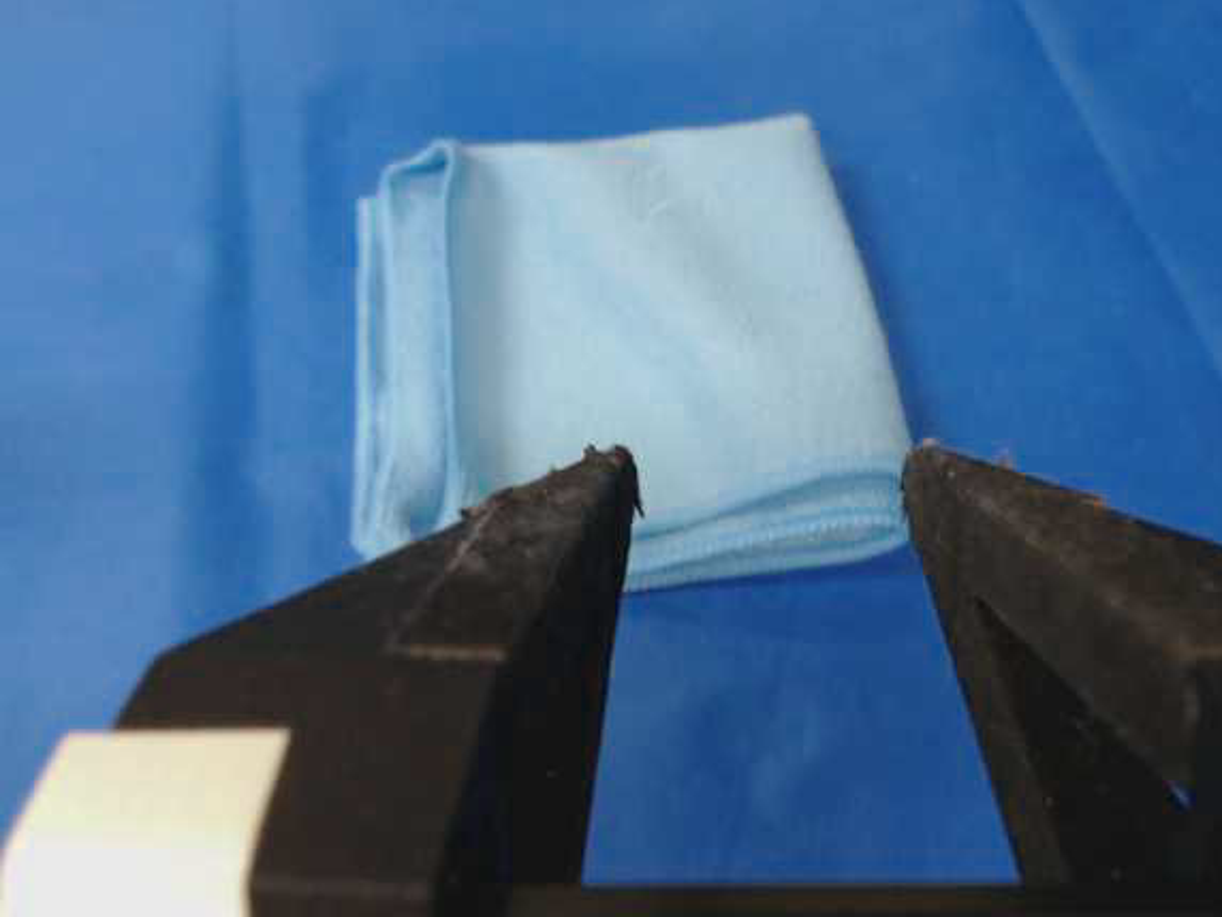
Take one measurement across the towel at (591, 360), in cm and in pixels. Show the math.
True size ≈ 14.8 cm
Opposite edges: (357, 377), (883, 340)
Size in pixels = √((883 - 357)² + (377 - 340)²) = 527 px
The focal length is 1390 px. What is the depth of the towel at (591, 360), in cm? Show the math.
Distance from the camera = focal length × true size / size in pixels = 1390 × 14.8 / 527 = 39.0 cm
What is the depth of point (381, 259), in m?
0.42
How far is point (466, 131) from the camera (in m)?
0.47
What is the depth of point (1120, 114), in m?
0.46
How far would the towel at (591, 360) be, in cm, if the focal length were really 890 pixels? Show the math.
Distance from the camera = focal length × true size / size in pixels = 890 × 14.8 / 527 = 25.0 cm
